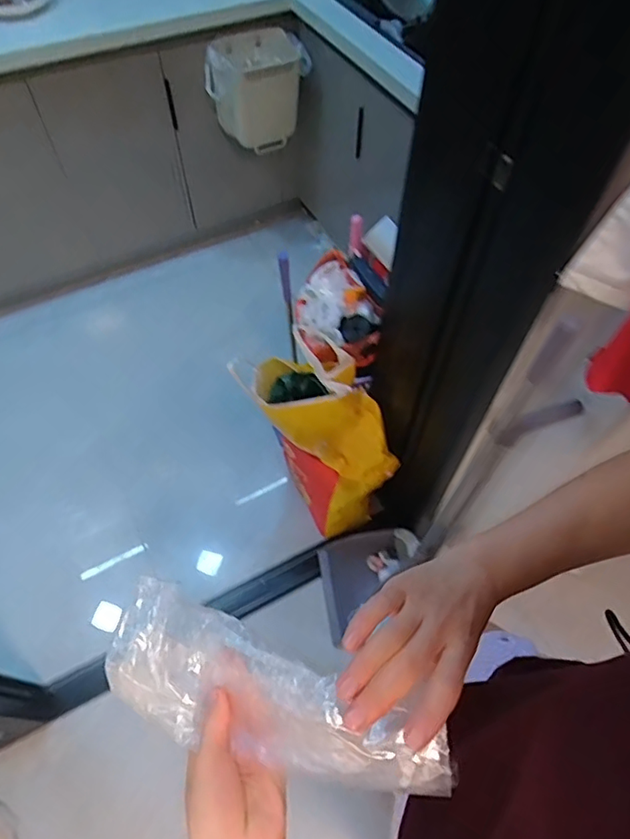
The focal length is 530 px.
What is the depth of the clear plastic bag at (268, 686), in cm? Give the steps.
Edges: (120, 619), (448, 794)
True size ≈ 26.1 cm
Size in pixels = √((448 - 120)² + (794 - 619)²) = 372 px
Depth = focal length × true size / size in pixels = 530 × 26.1 / 372 = 37.2 cm
